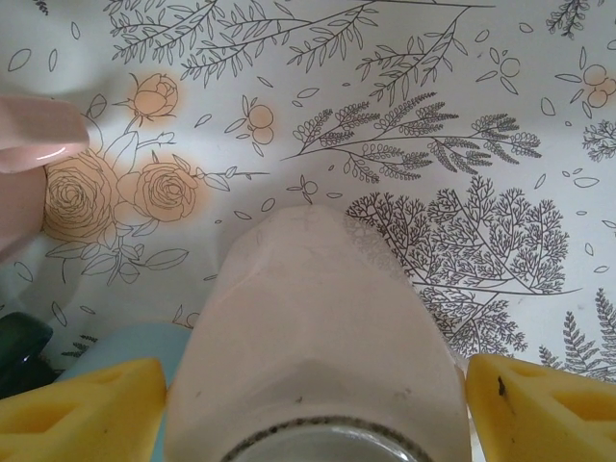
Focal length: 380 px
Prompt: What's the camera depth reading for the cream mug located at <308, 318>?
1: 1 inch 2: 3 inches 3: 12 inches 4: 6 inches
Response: 2: 3 inches

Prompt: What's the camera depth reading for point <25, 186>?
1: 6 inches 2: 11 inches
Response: 1: 6 inches

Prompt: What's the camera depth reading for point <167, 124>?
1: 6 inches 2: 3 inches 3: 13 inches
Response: 1: 6 inches

